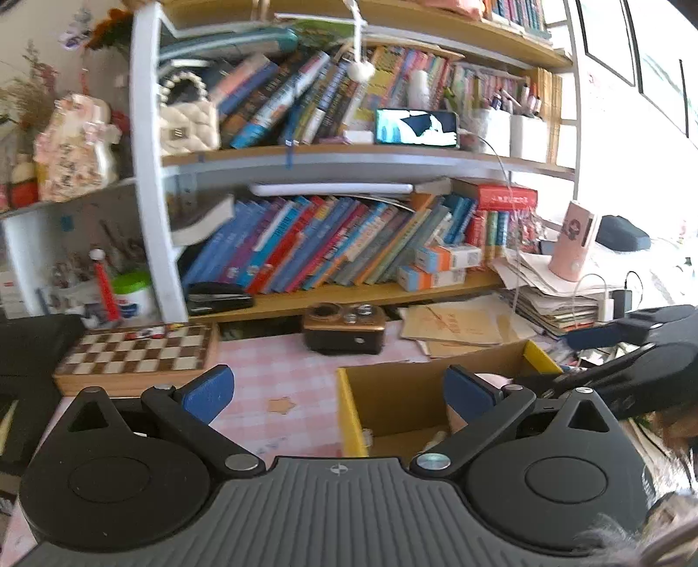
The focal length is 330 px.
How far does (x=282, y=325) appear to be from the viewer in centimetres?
63.3

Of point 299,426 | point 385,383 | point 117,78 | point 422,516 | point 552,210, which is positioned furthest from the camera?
point 552,210

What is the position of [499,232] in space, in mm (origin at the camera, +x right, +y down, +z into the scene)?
(394, -141, 715)

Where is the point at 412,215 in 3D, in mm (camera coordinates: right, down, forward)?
(153, -154, 645)

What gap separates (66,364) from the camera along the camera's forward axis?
1.277ft

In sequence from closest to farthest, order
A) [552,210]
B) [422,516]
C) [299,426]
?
[422,516] → [299,426] → [552,210]

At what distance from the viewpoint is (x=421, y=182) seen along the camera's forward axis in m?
0.71

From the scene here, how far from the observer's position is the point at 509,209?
0.71 meters

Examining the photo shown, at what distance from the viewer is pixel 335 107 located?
21.03 inches

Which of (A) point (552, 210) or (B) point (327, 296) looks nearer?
(B) point (327, 296)

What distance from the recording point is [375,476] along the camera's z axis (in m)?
0.06

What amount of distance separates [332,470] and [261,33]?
1.815ft

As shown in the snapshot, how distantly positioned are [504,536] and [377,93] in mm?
648

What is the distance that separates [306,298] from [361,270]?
0.13 meters

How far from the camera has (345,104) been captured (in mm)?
534

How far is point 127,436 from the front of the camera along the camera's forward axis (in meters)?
0.06

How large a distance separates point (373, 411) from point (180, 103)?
0.53 meters

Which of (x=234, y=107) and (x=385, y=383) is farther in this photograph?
(x=234, y=107)

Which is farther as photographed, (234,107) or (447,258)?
(447,258)

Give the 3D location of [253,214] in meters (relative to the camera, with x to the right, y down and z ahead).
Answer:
(-0.153, -0.140, 0.578)

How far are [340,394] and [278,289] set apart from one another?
38.4 centimetres

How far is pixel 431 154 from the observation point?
54.5 cm

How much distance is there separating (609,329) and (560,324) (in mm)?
388
